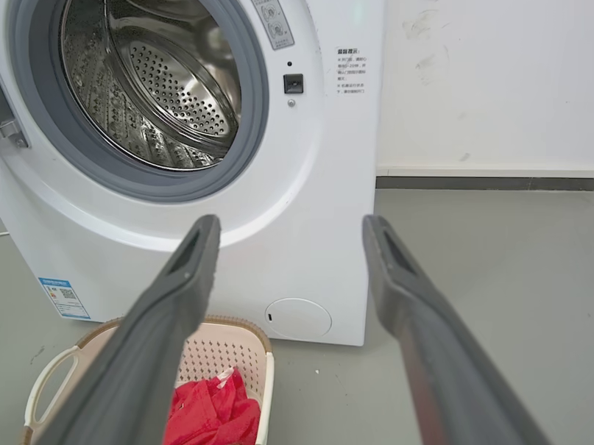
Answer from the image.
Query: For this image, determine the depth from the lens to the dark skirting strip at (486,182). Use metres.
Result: 1.07
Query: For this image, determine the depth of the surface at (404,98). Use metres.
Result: 0.96
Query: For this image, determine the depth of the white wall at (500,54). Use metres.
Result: 0.87
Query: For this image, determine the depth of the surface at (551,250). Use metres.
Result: 0.86
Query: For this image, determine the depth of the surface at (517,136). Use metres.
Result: 0.98
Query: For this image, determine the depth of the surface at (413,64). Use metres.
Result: 0.91
